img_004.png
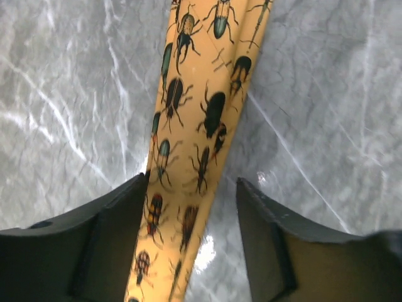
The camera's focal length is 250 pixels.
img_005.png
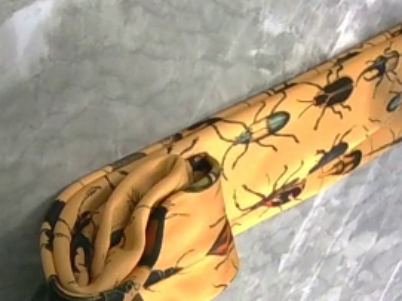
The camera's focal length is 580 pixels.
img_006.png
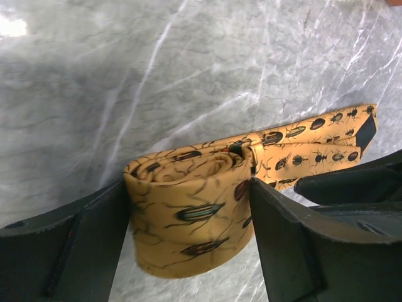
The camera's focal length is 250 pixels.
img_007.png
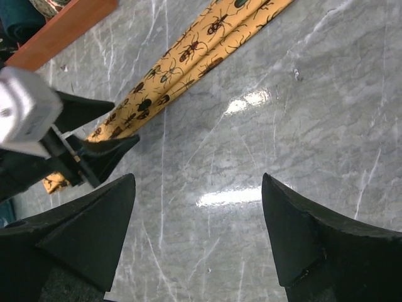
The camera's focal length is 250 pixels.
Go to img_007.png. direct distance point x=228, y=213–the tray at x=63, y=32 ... 34 cm.
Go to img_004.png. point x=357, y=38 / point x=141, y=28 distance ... 12 cm.
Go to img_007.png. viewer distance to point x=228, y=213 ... 30 cm.
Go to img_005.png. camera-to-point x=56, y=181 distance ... 15 cm.
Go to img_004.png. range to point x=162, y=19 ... 14 cm.
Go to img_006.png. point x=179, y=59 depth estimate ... 15 cm.
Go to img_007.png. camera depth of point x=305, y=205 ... 10 cm.
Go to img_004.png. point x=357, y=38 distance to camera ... 14 cm.
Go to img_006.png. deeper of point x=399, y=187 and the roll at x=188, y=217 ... Point x=399, y=187.
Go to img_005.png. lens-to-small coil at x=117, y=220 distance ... 14 cm.
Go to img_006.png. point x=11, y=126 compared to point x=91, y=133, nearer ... Point x=11, y=126.
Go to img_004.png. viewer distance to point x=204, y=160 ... 14 cm.
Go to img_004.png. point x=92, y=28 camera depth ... 14 cm.
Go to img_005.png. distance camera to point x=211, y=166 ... 16 cm.
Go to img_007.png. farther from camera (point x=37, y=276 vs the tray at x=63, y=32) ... The tray at x=63, y=32.
